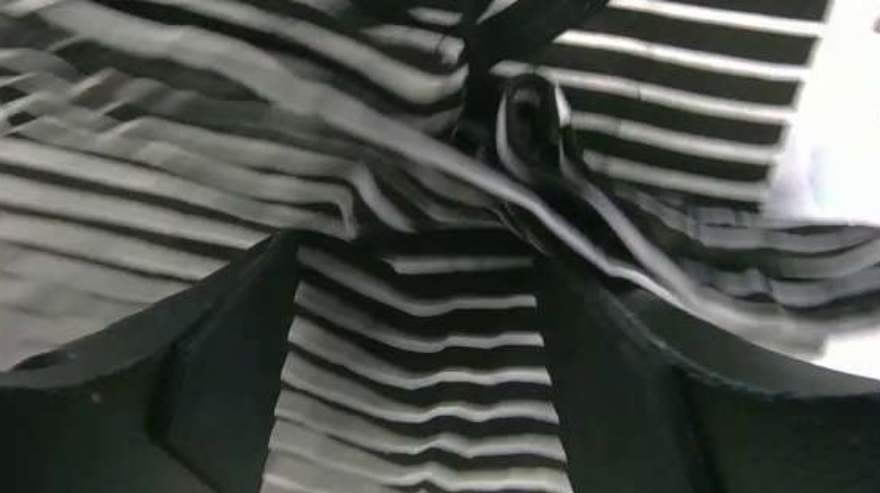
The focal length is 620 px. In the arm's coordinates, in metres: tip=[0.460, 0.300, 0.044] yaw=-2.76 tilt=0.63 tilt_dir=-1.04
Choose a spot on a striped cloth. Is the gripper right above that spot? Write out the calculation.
Striped cloth: at (197, 92)
Spot straight below the gripper: (417, 236)
Gap right in the image ≈ -0.053 m
Gap up in the image ≈ 0.037 m
Image right, in the arm's axes = (cos(yaw), sin(yaw)) = (cos(-2.76), sin(-2.76)) = (-0.928, -0.372)
Image up, in the arm's axes = (-sin(yaw), cos(yaw)) = (0.372, -0.928)
Move = gap right × image right + gap up × image up = -0.053 × (-0.928, -0.372) + 0.037 × (0.372, -0.928) = (0.063, -0.015) m
New position = tip + move = (0.460, 0.300) + (0.063, -0.015) = (0.523, 0.285) m
Length of the move = √(0.063² + (-0.015)²) = 0.065 m
Lined up (within 0.02 m)? 0.065 ≥ 0.02, so no
